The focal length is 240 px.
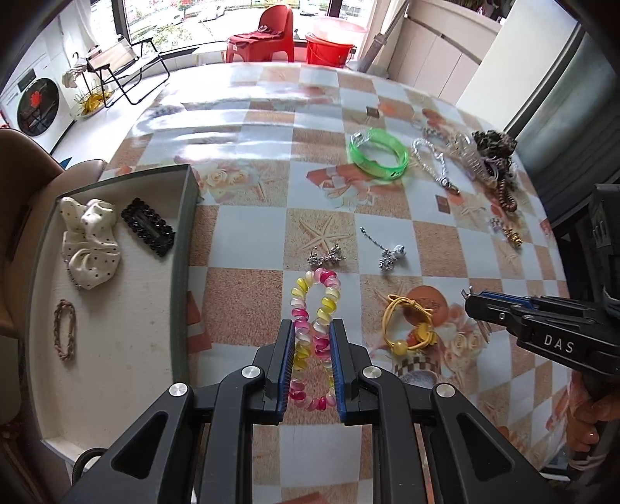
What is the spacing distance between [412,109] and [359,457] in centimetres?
48.2

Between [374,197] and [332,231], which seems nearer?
[332,231]

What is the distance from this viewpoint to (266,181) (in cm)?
23.3

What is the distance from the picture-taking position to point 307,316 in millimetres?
134

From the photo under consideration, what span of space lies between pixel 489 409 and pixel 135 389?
13.83 inches

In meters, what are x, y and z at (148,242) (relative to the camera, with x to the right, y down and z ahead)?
(-0.151, -0.020, 0.182)

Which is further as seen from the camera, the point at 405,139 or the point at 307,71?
the point at 307,71

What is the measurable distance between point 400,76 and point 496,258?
1.606m

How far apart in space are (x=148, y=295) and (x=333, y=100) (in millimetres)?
351

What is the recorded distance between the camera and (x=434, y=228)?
9.55 inches

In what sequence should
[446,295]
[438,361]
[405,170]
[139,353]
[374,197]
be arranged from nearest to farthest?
[139,353], [438,361], [446,295], [374,197], [405,170]

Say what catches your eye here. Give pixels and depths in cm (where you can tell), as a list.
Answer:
- small silver charm (335, 255): 21.3 cm
- black clip (148, 226): 18.7 cm
- pink-and-yellow spiral bracelet (315, 306)
- braided brown band (65, 329)
- white dotted scrunchie (90, 242)
- green-walled tray (182, 271): 17.1 cm

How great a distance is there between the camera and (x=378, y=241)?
8.84 inches

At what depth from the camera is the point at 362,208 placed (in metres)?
0.236

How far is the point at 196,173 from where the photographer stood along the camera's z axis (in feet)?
0.745

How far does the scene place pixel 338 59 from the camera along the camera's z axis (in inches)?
45.18

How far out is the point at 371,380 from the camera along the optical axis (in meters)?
0.073

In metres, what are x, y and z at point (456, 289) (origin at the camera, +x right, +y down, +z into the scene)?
(0.151, 0.026, 0.219)
